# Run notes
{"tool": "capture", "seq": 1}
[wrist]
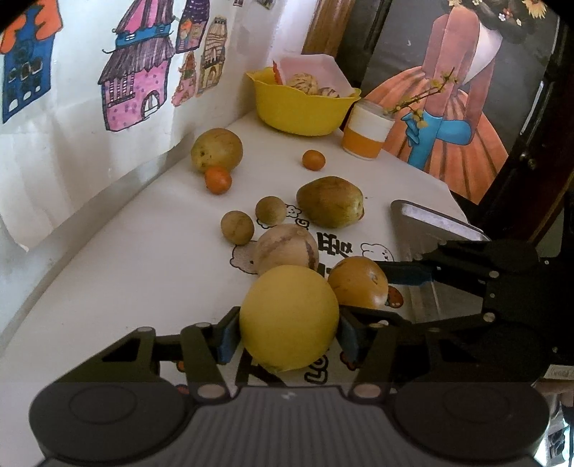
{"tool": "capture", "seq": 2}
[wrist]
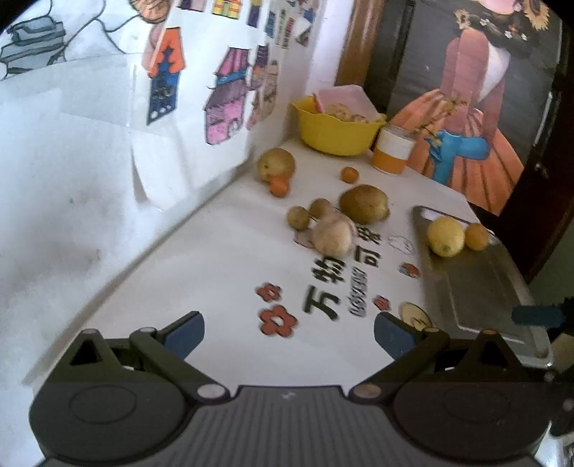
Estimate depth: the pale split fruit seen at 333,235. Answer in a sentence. The pale split fruit seen at 333,235 lies at roughly 26.1 cm from the camera.
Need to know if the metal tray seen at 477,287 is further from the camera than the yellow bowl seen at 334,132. no
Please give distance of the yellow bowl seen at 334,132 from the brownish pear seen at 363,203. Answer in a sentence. Going straight from the yellow bowl seen at 334,132 to the brownish pear seen at 363,203 covers 24.0 cm.
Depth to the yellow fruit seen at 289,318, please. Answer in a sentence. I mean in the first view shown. The camera sees the yellow fruit seen at 289,318 at a depth of 11.8 cm.
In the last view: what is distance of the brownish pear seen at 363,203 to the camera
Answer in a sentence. The distance from the camera to the brownish pear seen at 363,203 is 32.1 cm.
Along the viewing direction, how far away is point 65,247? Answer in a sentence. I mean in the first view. Relative to the camera, point 65,247 sits at a depth of 14.7 cm.
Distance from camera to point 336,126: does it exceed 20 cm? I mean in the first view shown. yes
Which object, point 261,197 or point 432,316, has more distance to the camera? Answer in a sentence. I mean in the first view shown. Between point 261,197 and point 432,316, the object deeper in the scene is point 261,197.
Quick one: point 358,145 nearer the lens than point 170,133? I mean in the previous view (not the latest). no
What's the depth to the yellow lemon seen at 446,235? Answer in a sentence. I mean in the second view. The range from the camera to the yellow lemon seen at 446,235 is 30.3 cm.
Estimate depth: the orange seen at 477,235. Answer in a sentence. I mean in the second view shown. The depth of the orange seen at 477,235 is 34.3 cm.
